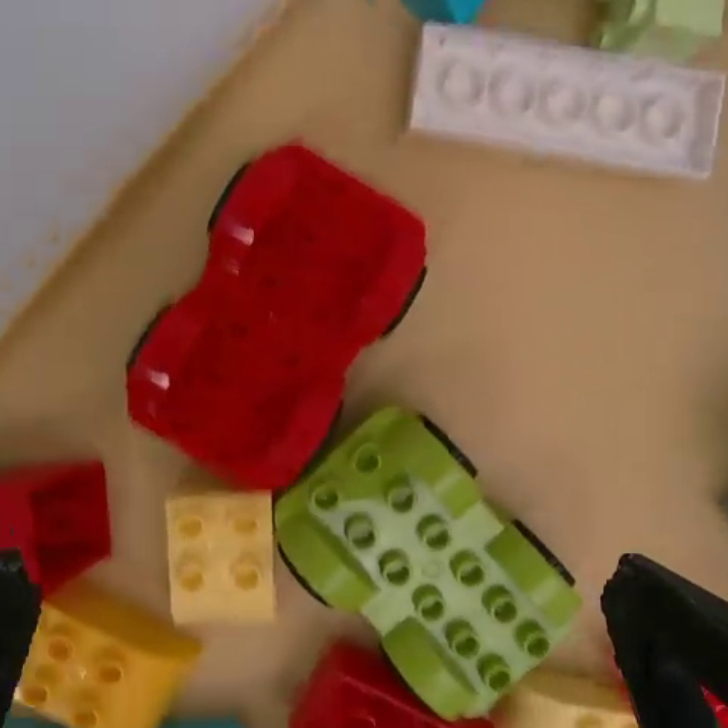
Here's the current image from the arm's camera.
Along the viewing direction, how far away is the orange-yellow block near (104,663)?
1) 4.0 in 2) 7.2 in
2)
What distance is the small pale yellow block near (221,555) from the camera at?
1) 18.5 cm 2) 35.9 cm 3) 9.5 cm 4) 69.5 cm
1)
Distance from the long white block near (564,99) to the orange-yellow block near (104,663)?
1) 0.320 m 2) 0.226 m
2)
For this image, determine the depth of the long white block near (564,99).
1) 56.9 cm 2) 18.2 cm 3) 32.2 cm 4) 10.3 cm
2)
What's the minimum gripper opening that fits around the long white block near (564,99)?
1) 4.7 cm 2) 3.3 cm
2)
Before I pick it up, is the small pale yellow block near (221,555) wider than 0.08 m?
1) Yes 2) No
2)
